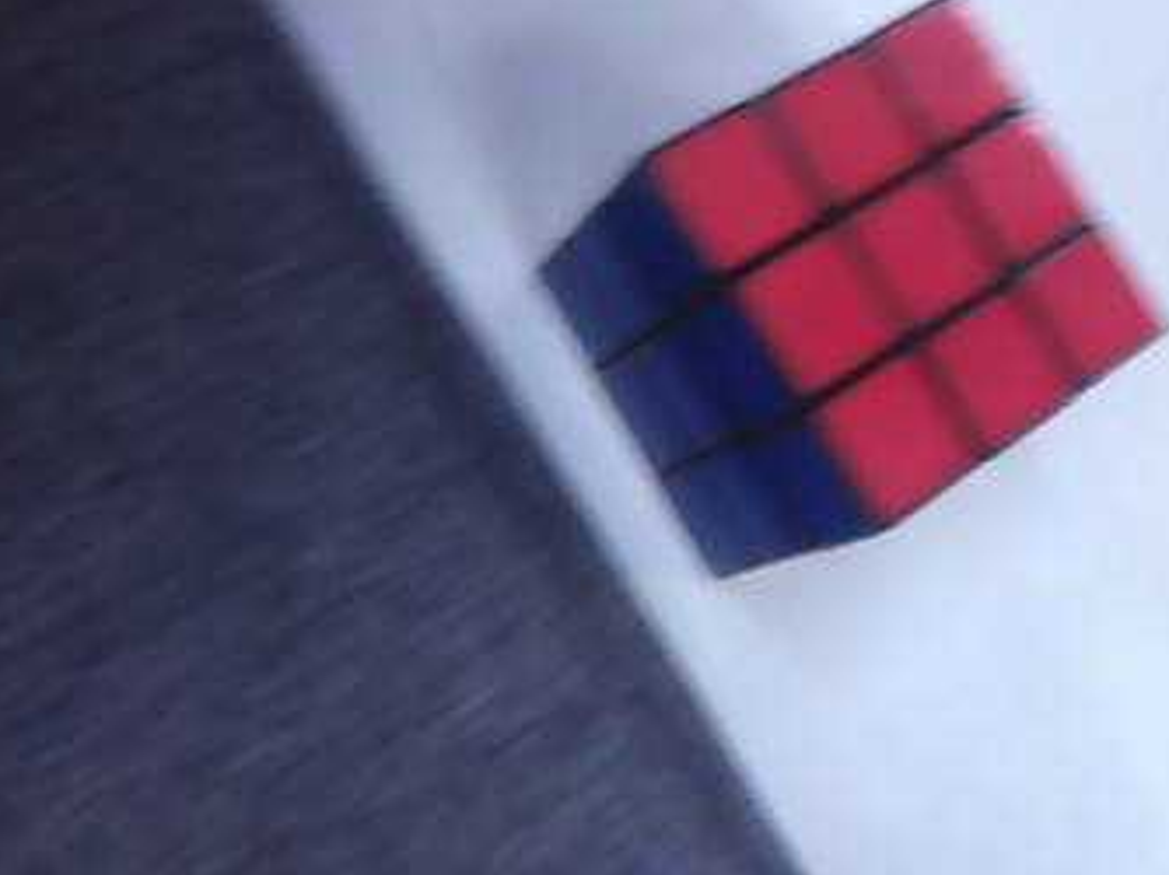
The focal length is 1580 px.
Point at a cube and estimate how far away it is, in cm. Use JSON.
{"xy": [834, 292], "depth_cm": 20.2}
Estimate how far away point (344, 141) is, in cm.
22.1
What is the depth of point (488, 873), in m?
0.207
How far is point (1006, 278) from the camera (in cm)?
21.4
